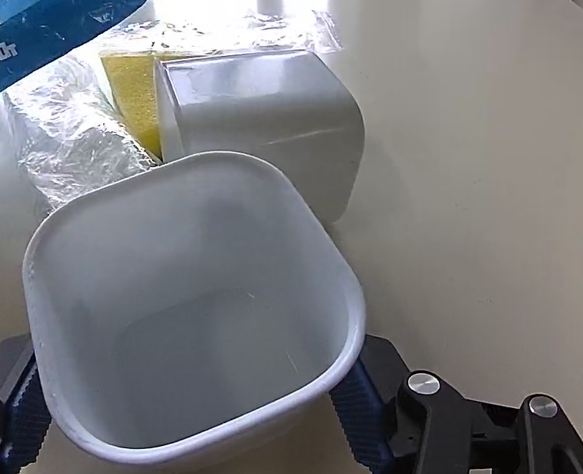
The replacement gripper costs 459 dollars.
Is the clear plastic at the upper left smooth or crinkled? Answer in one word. Crinkled
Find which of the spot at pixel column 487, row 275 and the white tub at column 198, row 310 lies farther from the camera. spot at pixel column 487, row 275
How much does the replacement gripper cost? The replacement gripper costs 459 dollars.
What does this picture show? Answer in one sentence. An empty white tub with rounded corners is near dark gripper parts, with a shiny grey object, something yellow and some clear plastic behind it.
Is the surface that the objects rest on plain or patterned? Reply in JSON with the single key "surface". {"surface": "plain"}
